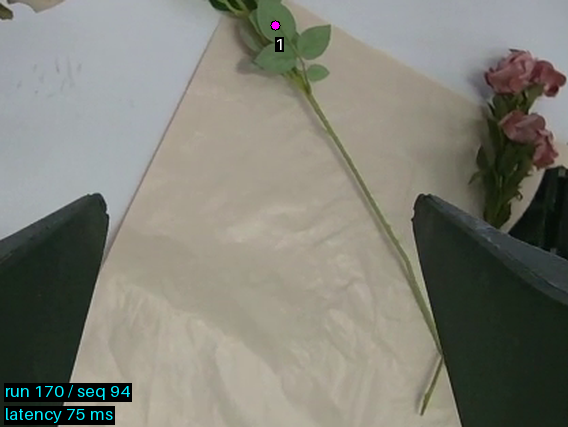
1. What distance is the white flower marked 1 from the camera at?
54.9 centimeters
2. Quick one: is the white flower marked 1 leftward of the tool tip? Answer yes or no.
no
